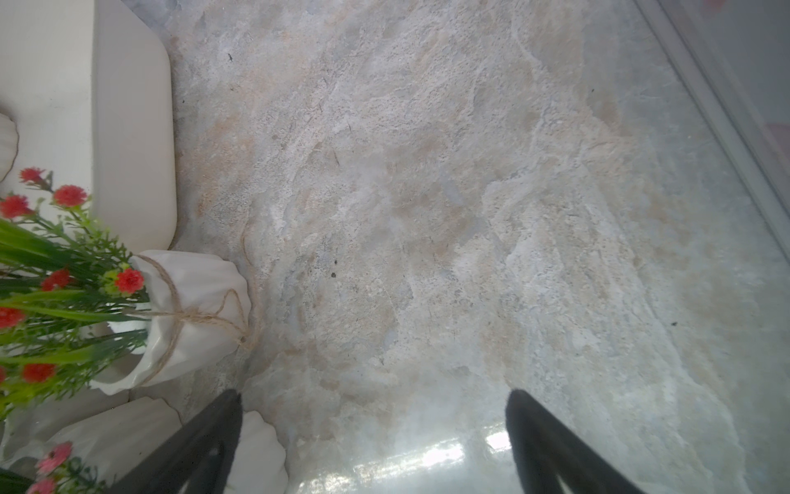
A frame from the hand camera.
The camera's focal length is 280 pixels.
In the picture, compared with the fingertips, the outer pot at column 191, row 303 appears higher.
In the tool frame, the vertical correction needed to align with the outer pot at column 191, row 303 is 3.8 centimetres down.
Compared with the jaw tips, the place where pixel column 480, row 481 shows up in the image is lower.
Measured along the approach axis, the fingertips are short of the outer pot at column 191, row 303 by 10.2 centimetres.
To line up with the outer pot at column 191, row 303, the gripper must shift left.
